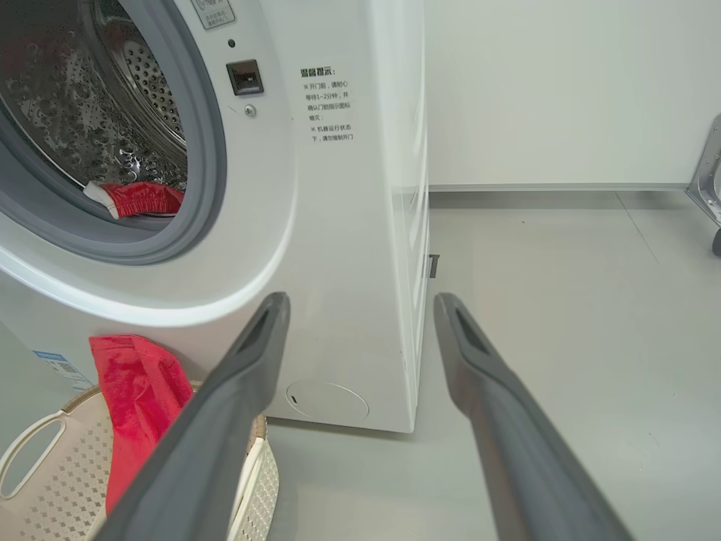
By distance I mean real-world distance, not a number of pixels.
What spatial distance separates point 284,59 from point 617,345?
0.673 m

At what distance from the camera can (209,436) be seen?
63 mm

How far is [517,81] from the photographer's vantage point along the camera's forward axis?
0.830 metres

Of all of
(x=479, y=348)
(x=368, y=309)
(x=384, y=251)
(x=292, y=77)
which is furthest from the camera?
(x=368, y=309)

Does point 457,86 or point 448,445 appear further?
point 457,86

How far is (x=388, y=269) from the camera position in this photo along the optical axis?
1.071 ft

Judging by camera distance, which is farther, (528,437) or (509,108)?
(509,108)

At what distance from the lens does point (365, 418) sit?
1.635 feet

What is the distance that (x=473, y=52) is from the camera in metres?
0.816

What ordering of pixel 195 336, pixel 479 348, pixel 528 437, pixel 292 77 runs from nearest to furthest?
pixel 528 437, pixel 479 348, pixel 292 77, pixel 195 336

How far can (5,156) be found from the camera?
39.7 centimetres

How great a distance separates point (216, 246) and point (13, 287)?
31.4 centimetres

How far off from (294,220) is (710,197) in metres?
1.022

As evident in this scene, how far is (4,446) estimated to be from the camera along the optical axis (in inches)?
22.62

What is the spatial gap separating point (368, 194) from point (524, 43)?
28.48 inches

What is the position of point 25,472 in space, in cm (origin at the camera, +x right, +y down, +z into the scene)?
(-56.8, 34.0, 55.4)

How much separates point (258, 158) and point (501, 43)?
2.370 feet

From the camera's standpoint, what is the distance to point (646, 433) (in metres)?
0.495

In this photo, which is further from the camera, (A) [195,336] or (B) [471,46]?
(B) [471,46]

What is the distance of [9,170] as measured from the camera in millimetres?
397

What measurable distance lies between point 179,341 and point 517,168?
0.852m

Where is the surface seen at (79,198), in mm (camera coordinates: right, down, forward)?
(-353, -90, 447)

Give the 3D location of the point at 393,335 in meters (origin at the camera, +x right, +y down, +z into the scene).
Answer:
(0.033, 0.067, 0.379)
